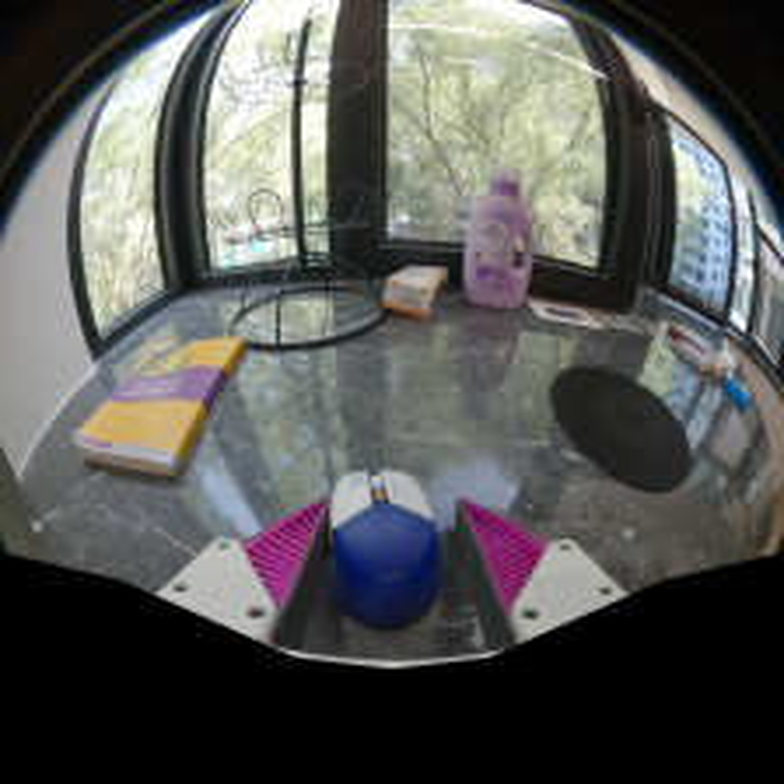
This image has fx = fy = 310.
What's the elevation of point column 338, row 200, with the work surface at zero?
0.184 m
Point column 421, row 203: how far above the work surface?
0.176 m
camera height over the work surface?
0.186 m
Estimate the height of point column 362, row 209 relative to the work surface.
0.162 m
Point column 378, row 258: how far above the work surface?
0.056 m
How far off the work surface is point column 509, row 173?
0.256 m
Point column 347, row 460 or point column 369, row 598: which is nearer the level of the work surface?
point column 347, row 460
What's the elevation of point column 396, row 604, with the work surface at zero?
0.036 m
